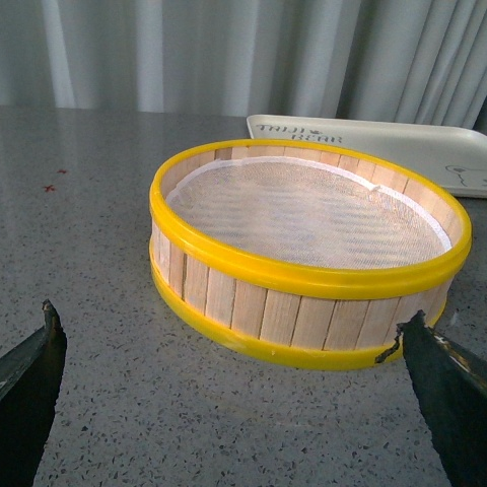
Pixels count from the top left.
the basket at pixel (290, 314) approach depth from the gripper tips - 0.09 meters
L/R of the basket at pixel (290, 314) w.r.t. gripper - right
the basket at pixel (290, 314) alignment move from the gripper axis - right by 0.04 meters and down by 0.07 meters
